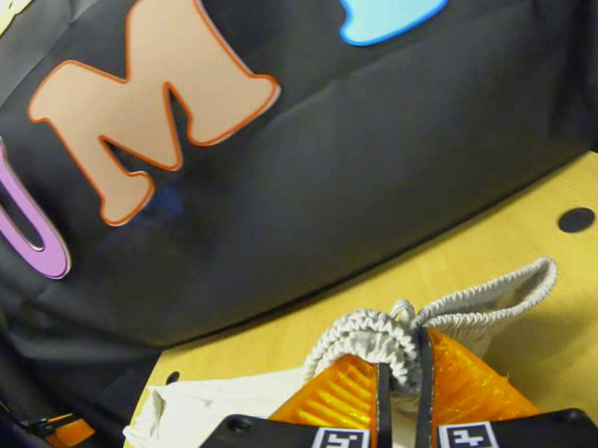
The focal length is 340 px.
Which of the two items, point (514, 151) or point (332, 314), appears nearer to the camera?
point (514, 151)

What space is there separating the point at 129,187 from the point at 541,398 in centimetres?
62.2

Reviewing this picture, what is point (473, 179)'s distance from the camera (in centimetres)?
43.5

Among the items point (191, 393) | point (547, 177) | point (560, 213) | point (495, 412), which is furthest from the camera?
point (191, 393)

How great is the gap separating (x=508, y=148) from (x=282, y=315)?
1.664 ft

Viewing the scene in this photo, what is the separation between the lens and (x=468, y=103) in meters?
0.39

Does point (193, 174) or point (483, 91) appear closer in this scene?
point (483, 91)

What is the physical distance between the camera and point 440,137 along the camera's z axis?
1.355 feet

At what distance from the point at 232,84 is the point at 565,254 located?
1.665ft

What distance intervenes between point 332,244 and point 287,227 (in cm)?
7.4

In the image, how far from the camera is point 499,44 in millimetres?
338

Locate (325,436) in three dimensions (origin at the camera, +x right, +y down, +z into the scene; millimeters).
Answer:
(1, 62, 69)

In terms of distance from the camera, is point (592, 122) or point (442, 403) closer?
point (442, 403)

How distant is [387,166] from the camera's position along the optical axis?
1.451 ft

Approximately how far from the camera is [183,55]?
40.5 cm

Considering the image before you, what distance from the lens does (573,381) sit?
0.18 m

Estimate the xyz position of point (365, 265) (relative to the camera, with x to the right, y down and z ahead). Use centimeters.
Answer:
(10.6, 7.9, 53.4)

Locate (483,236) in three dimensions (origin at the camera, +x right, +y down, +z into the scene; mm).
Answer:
(269, 26, 432)

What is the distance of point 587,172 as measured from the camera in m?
0.37

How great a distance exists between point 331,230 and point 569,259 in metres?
0.34

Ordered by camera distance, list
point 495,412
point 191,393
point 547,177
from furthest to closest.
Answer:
1. point 191,393
2. point 547,177
3. point 495,412

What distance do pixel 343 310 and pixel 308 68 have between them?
407 mm

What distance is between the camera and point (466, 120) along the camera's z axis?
39.6 centimetres
